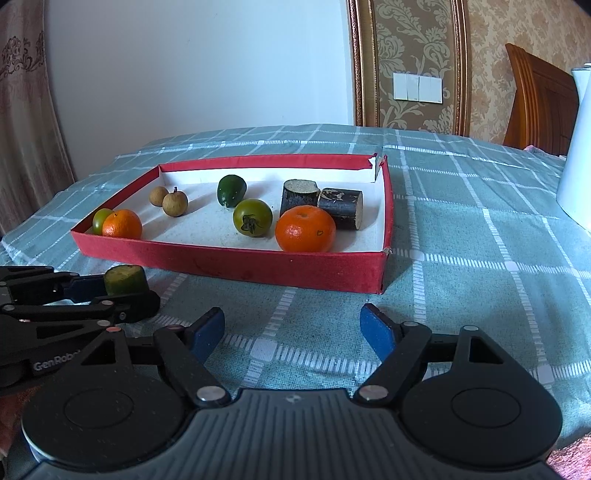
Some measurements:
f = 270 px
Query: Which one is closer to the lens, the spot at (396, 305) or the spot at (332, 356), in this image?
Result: the spot at (332, 356)
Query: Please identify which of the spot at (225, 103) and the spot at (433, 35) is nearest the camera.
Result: the spot at (433, 35)
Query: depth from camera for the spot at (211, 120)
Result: approximately 88.6 centimetres
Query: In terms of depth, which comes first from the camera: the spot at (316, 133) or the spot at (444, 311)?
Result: the spot at (444, 311)
